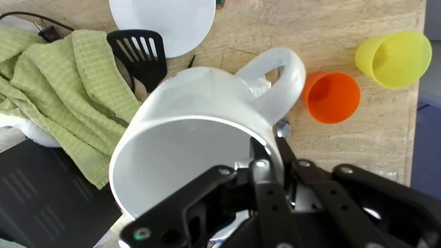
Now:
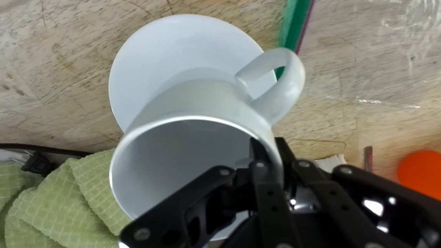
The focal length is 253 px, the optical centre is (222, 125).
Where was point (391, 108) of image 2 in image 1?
[293, 30]
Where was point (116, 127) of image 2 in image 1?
[110, 18]
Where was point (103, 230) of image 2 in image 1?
[82, 93]
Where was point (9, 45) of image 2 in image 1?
out of view
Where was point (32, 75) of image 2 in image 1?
out of view
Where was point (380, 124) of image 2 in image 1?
[286, 43]
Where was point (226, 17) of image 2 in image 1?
out of view
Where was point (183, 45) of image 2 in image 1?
out of view
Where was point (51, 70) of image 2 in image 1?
out of view
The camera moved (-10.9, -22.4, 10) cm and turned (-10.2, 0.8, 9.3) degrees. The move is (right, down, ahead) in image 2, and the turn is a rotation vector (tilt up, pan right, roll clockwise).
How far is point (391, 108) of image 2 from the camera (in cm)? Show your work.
In image 1: (293, 30)
Lens distortion: small
Without the rotation = (293, 30) rotated by (10.2, -0.8, -9.3) degrees = (274, -36)
Disparity in y = -36 - 108 = -144 px
Pixels from centre = -36 - 125 = -161 px
Depth = (focal length × move down - pixels from centre × move ahead) / disparity = (253 × (-22.4) - (-161) × 10) / (-144) = (-5667.2 - (-1610)) / (-144) = -4057.2 / (-144) = 28.2 cm
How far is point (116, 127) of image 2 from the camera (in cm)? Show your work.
In image 1: (110, 18)
Lens distortion: small
Without the rotation = (110, 18) rotated by (10.2, -0.8, -9.3) degrees = (74, -18)
Disparity in y = -18 - 127 = -145 px
Pixels from centre = -18 - 125 = -143 px
Depth = (focal length × move down - pixels from centre × move ahead) / disparity = (253 × (-22.4) - (-143) × 10) / (-145) = (-5667.2 - (-1430)) / (-145) = -4237.2 / (-145) = 29.2 cm
